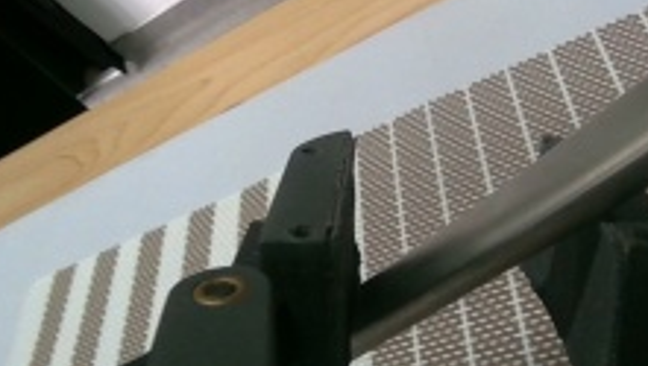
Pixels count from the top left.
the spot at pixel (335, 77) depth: 22.4cm
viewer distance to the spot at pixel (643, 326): 7.2cm
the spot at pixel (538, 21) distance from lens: 18.3cm
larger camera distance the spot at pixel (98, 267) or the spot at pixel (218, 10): the spot at pixel (218, 10)
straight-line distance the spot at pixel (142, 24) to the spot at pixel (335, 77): 178.8cm
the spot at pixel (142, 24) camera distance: 188.1cm
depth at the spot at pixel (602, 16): 16.9cm
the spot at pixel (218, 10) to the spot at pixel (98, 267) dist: 165.9cm
